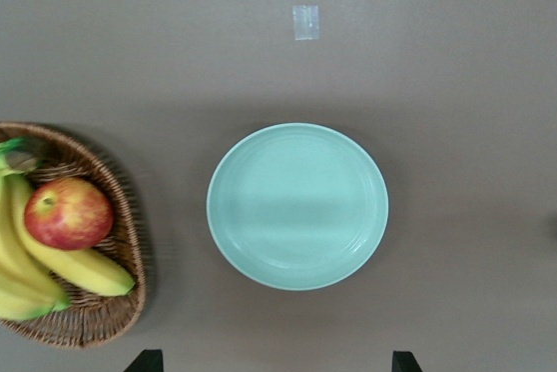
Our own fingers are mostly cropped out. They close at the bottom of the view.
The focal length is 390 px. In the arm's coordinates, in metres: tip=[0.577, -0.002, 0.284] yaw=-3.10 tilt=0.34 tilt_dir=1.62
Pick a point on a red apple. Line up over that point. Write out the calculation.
Red apple: at (69, 213)
Going straight down, the gripper lands at: (291, 161)
Error right in the image ≈ -0.215 m
Error up in the image ≈ -0.024 m
Image right, in the arm's axes = (cos(yaw), sin(yaw)) = (cos(-3.10), sin(-3.10)) = (-0.999, -0.042)
Image up, in the arm's axes = (-sin(yaw), cos(yaw)) = (0.042, -0.999)
Move = error right × image right + error up × image up = -0.215 × (-0.999, -0.042) + (-0.024) × (0.042, -0.999) = (0.214, 0.033) m
New position = tip + move = (0.577, -0.002) + (0.214, 0.033) = (0.791, 0.031) m
Length of the move = √(0.214² + 0.033²) = 0.217 m
Lined up already (within 0.02 m)? 0.217 ≥ 0.02, so no
